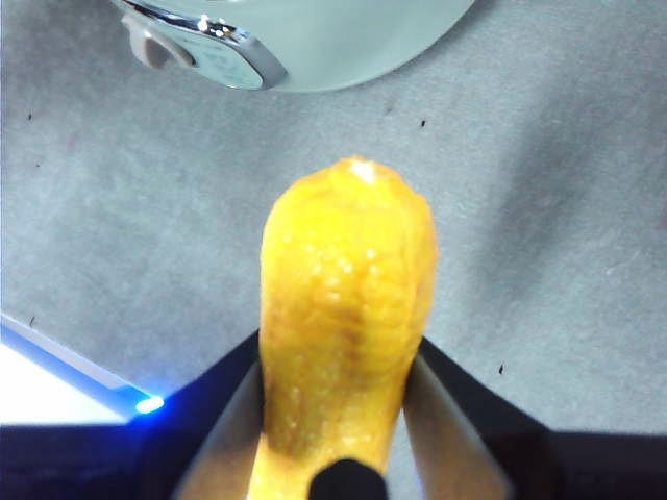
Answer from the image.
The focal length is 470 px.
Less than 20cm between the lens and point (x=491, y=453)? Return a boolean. True
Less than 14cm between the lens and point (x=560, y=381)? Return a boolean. False
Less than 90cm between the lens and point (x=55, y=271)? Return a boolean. True
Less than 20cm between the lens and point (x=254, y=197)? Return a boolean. False
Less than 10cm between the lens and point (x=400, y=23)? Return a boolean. False
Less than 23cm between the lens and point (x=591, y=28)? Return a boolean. False
